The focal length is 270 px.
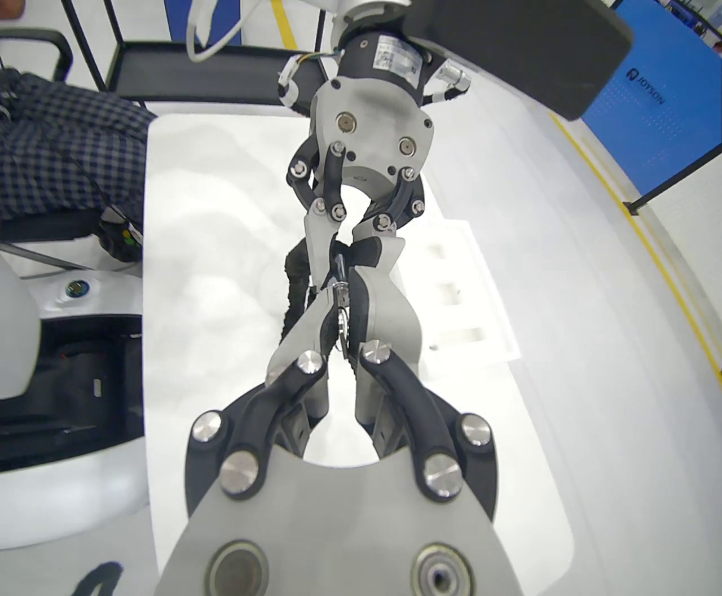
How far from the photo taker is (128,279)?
0.660 meters

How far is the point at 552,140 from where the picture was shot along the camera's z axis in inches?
85.93

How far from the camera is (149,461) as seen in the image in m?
0.322

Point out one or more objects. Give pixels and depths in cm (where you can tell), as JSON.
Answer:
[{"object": "lock", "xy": [340, 265], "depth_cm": 16.5}, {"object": "key", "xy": [342, 326]}, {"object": "foam tray", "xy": [474, 299], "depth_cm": 50.7}]

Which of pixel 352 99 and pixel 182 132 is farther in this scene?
pixel 182 132

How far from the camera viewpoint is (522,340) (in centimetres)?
127.2

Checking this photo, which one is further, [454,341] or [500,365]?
[500,365]

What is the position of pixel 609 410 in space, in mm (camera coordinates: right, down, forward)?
(1311, 624, 1240)

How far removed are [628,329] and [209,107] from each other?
268.5cm

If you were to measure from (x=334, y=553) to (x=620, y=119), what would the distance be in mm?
3326

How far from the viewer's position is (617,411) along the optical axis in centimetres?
125.2

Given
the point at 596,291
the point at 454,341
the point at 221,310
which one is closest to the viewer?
the point at 221,310

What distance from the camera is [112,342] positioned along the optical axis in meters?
0.662

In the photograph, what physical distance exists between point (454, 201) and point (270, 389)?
1668 mm

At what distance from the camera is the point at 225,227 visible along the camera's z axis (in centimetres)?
47.6

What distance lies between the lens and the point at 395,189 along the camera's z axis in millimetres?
158

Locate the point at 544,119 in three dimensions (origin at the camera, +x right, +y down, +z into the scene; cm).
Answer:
(179.4, -155.5, 232.9)

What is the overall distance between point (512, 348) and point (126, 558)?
115.2 centimetres
